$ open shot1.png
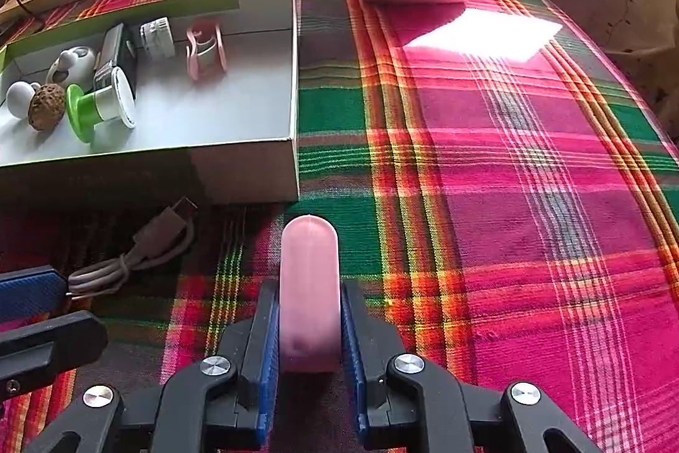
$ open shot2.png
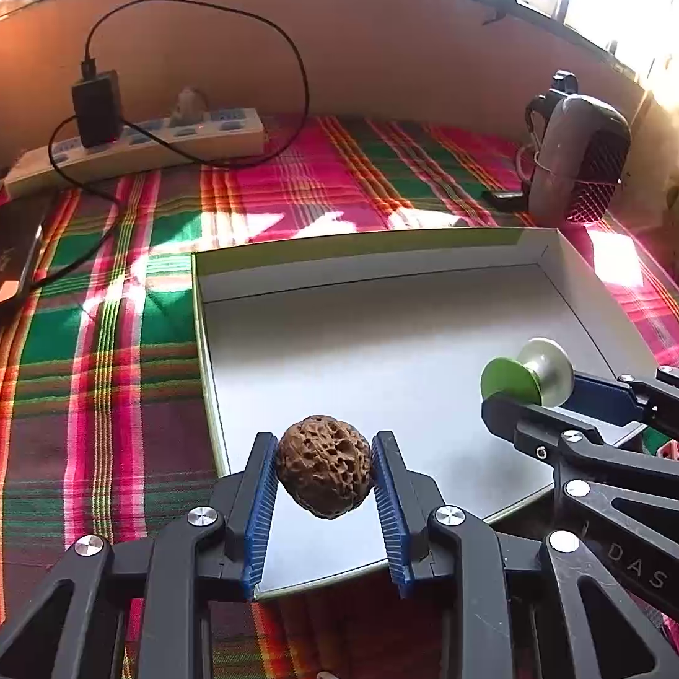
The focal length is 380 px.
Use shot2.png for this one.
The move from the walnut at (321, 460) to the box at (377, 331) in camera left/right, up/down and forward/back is 2.8 centimeters to the right, 3.8 centimeters up and 9.3 centimeters forward.
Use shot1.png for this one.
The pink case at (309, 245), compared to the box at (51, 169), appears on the right side in the image.
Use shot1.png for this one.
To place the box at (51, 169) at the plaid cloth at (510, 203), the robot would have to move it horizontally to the right in the image.
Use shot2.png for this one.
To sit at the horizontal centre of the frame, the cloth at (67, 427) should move right.
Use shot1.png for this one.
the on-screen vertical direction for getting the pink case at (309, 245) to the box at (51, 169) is up
